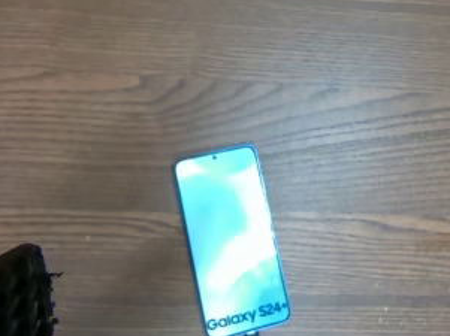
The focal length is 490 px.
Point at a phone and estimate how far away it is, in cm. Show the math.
Position in the image: (233, 254)
Edge pixels: (214, 151), (250, 331)
Apparent size = √((250 - 214)² + (331 - 151)²) = 184 px
Real size ≈ 15.8 cm
Distance from the camera = focal length × real size / apparent size = 490 × 15.8 / 184 = 42.1 cm
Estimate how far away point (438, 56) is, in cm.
49.4
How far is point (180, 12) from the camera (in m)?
0.467
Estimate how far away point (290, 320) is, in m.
0.430
